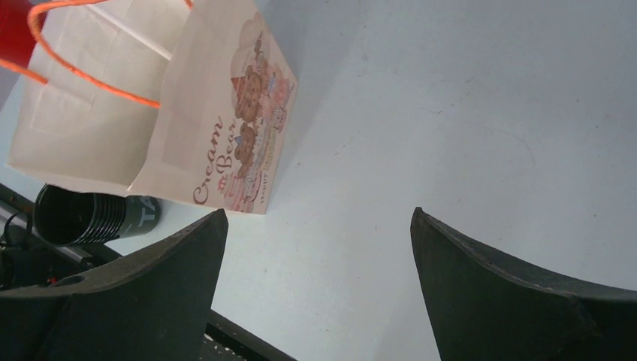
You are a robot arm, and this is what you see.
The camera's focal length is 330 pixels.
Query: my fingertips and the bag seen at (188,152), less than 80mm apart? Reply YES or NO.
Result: NO
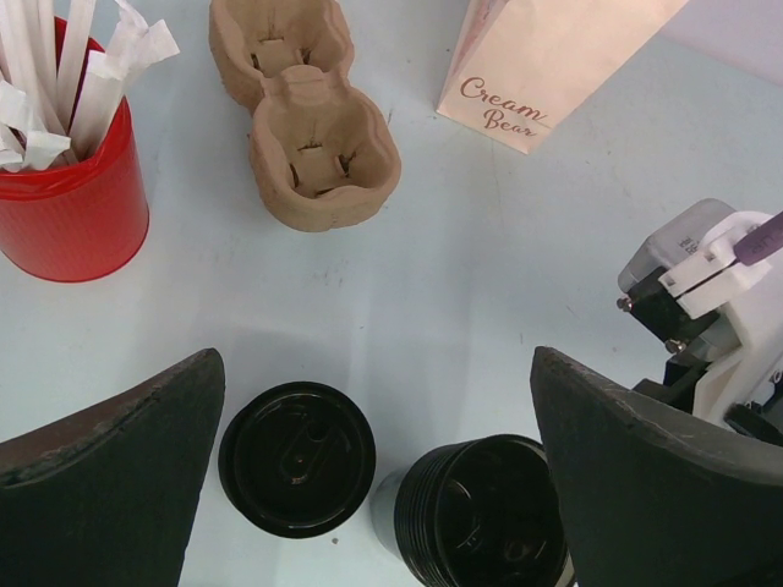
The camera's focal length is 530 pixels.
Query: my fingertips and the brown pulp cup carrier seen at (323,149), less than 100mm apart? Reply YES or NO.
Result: NO
